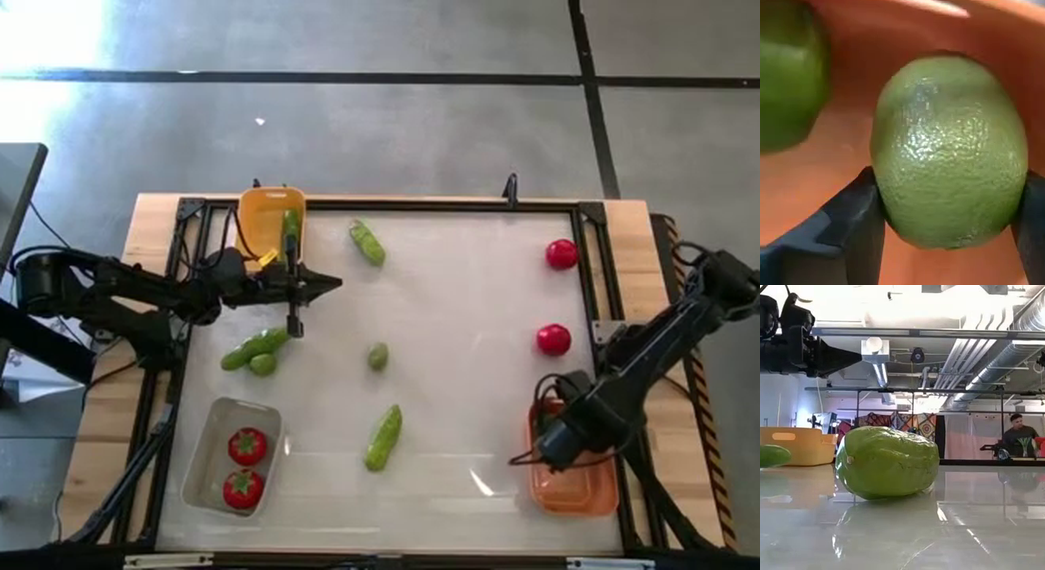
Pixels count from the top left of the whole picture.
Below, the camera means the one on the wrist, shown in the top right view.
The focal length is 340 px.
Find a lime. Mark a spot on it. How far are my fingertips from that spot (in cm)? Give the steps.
Where the fingertips would meet: pixel (954, 181), depth ≈ 10.9 cm
Lime: pixel (947, 147), depth ≈ 8.1 cm
Forward = object depth - fingertip depth = 8.1 - 10.9 = -2.8 cm
Right of the fingertips ≈ -0.5 cm
Down from the fingertips ≈ -1.3 cm
Total distance = sqrt(forward^2 + right^2 + down^2) = sqrt((-2.8)^2 + (-0.5)^2 + (-1.3)^2) = 3.1 cm
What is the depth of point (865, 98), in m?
0.152
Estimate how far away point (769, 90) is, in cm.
9.9
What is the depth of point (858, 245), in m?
0.068
